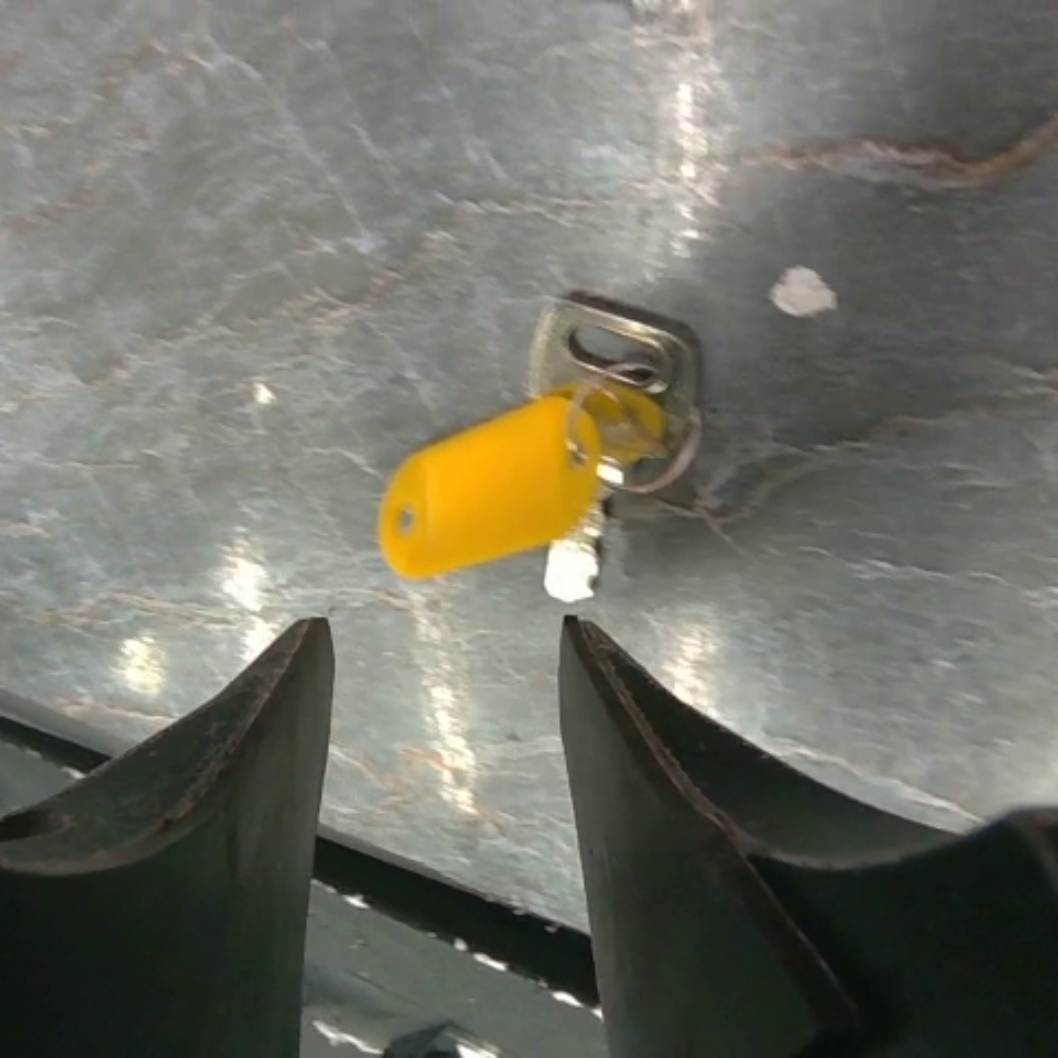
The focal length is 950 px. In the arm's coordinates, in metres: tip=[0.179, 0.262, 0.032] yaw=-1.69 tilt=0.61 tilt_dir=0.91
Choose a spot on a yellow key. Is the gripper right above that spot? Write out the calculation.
Yellow key: pixel (490, 494)
Spot straight below the gripper: (515, 566)
Error right in the picture ≈ 0.001 m
Error up in the picture ≈ 0.020 m
Picture right, in the arm's axes = (cos(yaw), sin(yaw)) = (cos(-1.69), sin(-1.69)) = (-0.119, -0.993)
Picture up, in the arm's axes = (-sin(yaw), cos(yaw)) = (0.993, -0.119)
Move = error right * picture right + error up * picture up = 0.001 * (-0.119, -0.993) + 0.020 * (0.993, -0.119) = (0.020, -0.003) m
Goal = tip + move = (0.179, 0.262) + (0.020, -0.003) = (0.199, 0.259) m
Length of the move = sqrt(0.020^2 + (-0.003)^2) = 0.02022 m
Lined up (within 0.02 m)? 0.02022 >= 0.02, so no
